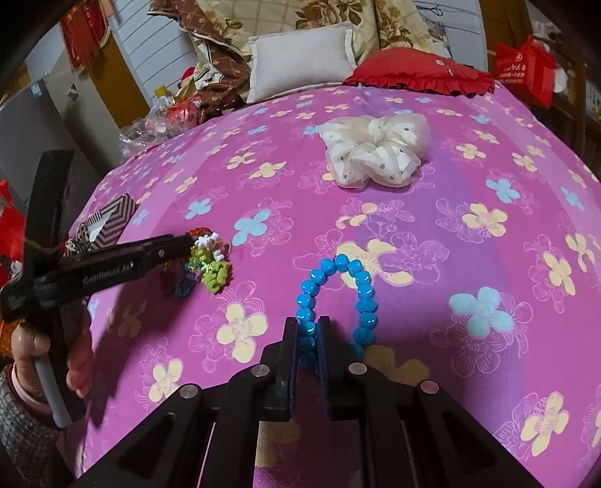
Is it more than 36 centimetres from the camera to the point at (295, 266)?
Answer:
No.
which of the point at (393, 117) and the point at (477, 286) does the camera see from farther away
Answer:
The point at (393, 117).
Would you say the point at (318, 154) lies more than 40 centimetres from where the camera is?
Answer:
No.
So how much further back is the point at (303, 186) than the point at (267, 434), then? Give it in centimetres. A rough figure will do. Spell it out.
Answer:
Eleven centimetres.
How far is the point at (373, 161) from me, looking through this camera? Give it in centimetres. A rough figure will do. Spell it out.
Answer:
Seventeen centimetres.
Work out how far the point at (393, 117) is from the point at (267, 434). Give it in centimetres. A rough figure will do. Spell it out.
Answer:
Twenty-nine centimetres.
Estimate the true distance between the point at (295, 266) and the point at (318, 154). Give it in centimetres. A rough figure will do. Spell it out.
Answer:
Sixteen centimetres.
